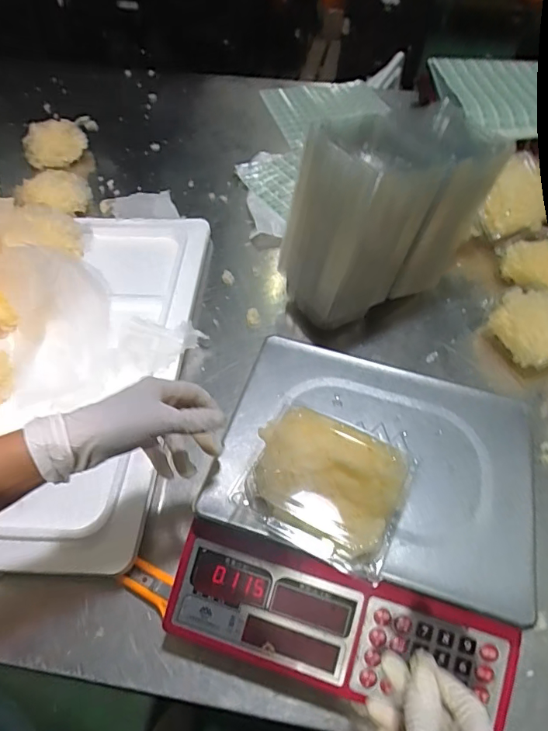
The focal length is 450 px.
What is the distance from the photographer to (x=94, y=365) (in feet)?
1.96

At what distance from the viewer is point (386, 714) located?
306 mm

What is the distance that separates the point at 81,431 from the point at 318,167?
440 mm

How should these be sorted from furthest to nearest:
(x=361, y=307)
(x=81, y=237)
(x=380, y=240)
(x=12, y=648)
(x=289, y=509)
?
1. (x=81, y=237)
2. (x=361, y=307)
3. (x=380, y=240)
4. (x=12, y=648)
5. (x=289, y=509)

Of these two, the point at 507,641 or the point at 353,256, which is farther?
the point at 353,256

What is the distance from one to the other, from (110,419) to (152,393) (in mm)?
38

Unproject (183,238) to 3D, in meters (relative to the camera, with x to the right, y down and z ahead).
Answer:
(-0.150, -0.211, 0.753)

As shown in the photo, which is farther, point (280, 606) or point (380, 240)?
point (380, 240)

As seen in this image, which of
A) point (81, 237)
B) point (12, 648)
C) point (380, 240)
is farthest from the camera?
point (81, 237)

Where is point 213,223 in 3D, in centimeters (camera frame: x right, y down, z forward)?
(-10.9, -25.8, 82.4)

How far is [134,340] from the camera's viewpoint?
619mm

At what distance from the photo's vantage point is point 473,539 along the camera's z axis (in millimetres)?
396

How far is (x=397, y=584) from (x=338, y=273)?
36.5cm

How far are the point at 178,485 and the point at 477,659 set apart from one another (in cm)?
33.9

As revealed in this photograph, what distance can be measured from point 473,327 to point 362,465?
0.42m

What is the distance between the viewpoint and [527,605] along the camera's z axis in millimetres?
367

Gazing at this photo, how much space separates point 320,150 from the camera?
1.848 ft

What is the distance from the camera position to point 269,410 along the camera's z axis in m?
0.47

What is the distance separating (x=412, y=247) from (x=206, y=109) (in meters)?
0.75

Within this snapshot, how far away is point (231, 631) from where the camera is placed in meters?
0.41

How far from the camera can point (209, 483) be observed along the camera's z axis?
0.42 metres

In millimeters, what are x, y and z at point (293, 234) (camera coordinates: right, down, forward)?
(27, -185, 640)

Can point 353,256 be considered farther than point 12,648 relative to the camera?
Yes
